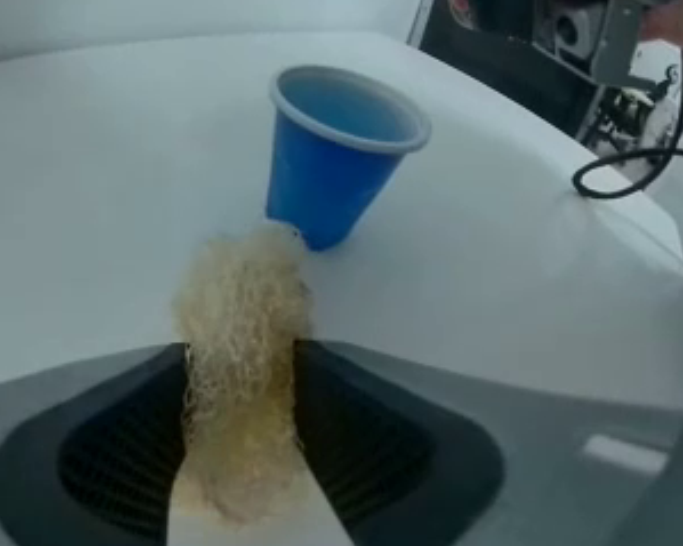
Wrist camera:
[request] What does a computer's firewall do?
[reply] It filters network traffic to block unwanted connections.
[request] Which one's nearer, the scrubber near 240,330 or the point at 243,113?
[reply] the scrubber near 240,330
[request] distance camera the cup near 339,154
[reply] ~5.3 inches
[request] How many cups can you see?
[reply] I can see one cup.
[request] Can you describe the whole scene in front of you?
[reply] My dark gripper fingers are around a pale, fuzzy, stringy object, just in front of a blue cup with a light rim. The cup is on a smooth white surface. In the upper right there is some equipment and a looped black cable.
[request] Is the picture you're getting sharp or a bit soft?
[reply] A bit soft and blurry.
[request] Out of the point at 263,250 and the point at 464,131, which one is the farther away?
[reply] the point at 464,131
